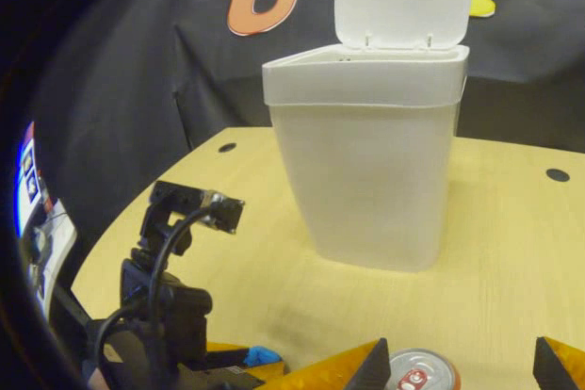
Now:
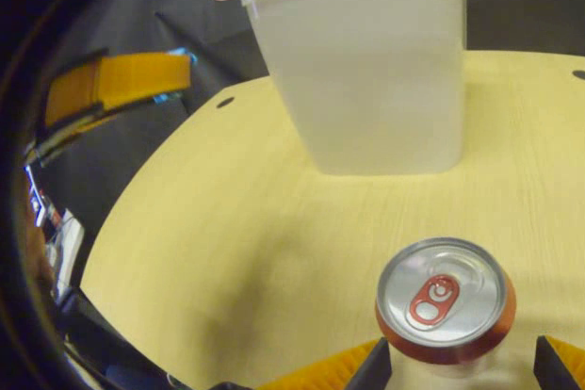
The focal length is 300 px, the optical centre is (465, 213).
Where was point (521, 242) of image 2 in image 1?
[474, 337]
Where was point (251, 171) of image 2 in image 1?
[254, 237]
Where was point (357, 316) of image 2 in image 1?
hidden
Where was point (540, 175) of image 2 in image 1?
[497, 281]
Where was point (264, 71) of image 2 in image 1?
[267, 120]
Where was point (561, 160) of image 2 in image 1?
[518, 267]
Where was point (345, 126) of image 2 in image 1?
[344, 227]
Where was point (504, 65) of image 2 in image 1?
[486, 158]
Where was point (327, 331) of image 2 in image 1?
hidden
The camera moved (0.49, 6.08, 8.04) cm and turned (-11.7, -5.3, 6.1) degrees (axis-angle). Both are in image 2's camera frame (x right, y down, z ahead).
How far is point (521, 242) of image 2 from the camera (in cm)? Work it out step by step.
Match in image 1: (474, 337)
Lens distortion: too large to triangulate
Depth ≈ 25.9 cm
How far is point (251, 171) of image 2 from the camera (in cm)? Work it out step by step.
Match in image 1: (254, 237)
Lens distortion: too large to triangulate
Depth ≈ 33.9 cm
